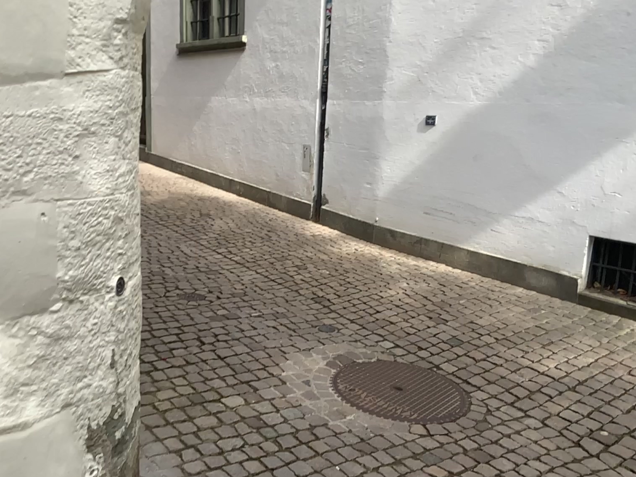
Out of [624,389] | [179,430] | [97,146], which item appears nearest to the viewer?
[97,146]

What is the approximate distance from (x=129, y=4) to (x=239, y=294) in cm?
293

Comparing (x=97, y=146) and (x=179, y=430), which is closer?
(x=97, y=146)

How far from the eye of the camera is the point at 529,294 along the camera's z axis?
493 cm

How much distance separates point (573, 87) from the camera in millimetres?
4802

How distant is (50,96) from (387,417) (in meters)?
2.16

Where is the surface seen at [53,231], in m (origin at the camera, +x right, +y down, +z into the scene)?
(-0.70, -0.02, 1.74)

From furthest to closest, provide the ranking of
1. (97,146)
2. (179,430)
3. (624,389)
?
(624,389), (179,430), (97,146)

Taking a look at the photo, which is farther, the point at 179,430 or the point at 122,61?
the point at 179,430

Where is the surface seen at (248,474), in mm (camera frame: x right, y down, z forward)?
(-265, 907, 2548)

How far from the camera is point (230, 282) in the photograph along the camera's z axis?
15.8 ft

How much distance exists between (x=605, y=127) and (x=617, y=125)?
9cm

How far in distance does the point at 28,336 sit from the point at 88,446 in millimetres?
450

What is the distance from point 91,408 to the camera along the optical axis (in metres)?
1.98

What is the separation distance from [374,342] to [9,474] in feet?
8.39

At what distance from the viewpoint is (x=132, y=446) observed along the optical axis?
2130mm

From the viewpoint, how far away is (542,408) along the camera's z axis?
3381mm

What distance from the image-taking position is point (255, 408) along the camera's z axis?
307cm

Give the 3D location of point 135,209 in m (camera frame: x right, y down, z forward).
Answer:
(-0.56, -0.09, 2.04)

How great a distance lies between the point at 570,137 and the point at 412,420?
269 cm

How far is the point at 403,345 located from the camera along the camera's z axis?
4.03 meters

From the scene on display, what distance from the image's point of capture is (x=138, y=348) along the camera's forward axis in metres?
2.10
